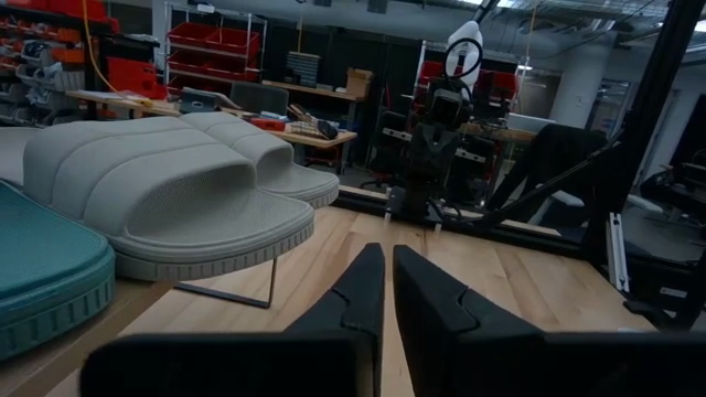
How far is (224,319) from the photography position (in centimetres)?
37.8

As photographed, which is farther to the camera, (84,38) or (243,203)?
(84,38)

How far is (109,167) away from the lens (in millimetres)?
175

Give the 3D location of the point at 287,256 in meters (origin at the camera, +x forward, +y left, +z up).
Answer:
(0.536, 0.102, -0.082)

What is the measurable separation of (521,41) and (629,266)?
4695mm

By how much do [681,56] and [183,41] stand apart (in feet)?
18.461

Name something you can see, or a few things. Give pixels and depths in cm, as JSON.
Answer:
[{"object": "grey slides", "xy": [177, 189], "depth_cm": 18.5}]

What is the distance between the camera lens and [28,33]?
244.2cm

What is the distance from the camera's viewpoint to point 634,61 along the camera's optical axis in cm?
440.6

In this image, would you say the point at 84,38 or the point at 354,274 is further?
the point at 84,38

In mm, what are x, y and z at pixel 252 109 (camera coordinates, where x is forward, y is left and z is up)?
(2905, 843, 749)

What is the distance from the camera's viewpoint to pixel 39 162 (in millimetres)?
181

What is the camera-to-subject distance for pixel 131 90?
104.76 inches

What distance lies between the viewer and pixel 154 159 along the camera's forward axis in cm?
18.7

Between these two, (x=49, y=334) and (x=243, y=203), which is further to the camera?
(x=243, y=203)

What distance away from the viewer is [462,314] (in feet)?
0.208

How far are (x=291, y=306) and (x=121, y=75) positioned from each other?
2.977m

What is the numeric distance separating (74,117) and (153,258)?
3.252m
